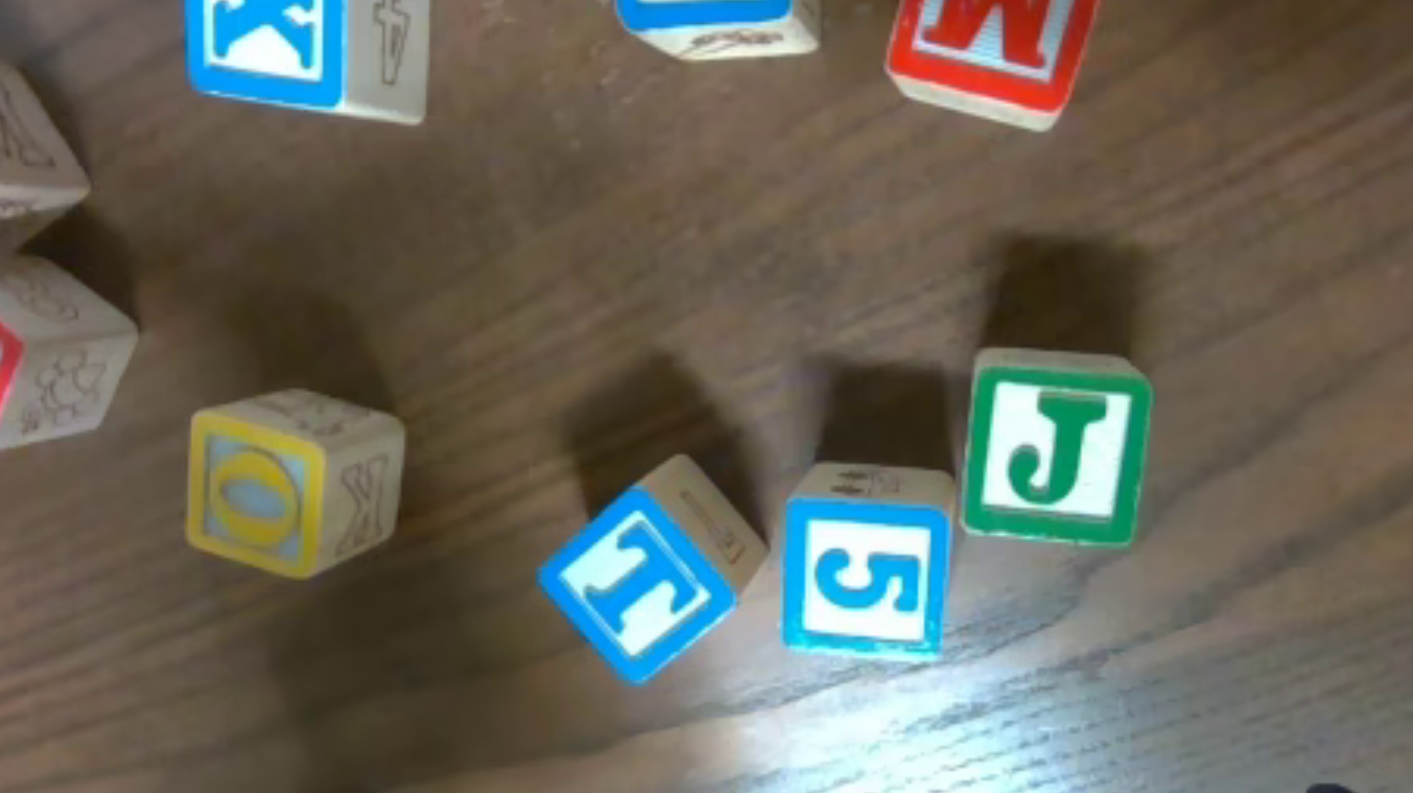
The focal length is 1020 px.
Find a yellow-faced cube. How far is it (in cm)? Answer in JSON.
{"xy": [299, 456], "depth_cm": 20.1}
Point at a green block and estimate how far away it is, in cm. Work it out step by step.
Position in the image: (1057, 402)
Opposite edges: (968, 437), (1145, 456)
Apparent size = sqrt((1145 - 968)^2 + (456 - 437)^2) = 178 px
True size ≈ 3.0 cm
Distance = focal length * true size / apparent size = 1020 * 3.0 / 178 = 17.2 cm
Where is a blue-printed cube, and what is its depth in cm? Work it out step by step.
Position in the image: (646, 578)
Opposite edges: (584, 636), (728, 506)
Apparent size = sqrt((728 - 584)^2 + (636 - 506)^2) = 194 px
True size ≈ 3.9 cm
Distance = focal length * true size / apparent size = 1020 * 3.9 / 194 = 20.5 cm
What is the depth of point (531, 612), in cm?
23.6
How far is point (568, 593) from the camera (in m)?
0.199
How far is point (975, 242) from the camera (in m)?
0.198
